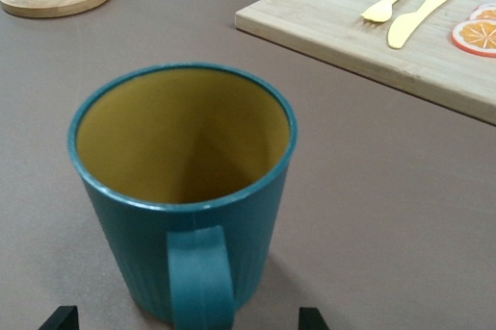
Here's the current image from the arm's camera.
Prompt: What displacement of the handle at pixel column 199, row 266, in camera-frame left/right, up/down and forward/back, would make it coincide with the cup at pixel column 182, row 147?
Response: 1.1 cm left; 4.3 cm up; 8.2 cm forward

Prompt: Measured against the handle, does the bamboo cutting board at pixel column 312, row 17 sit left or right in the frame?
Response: right

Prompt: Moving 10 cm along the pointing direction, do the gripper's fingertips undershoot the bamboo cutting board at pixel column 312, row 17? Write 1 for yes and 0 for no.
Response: 1

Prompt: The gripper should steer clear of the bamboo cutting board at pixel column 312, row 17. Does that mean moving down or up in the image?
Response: down

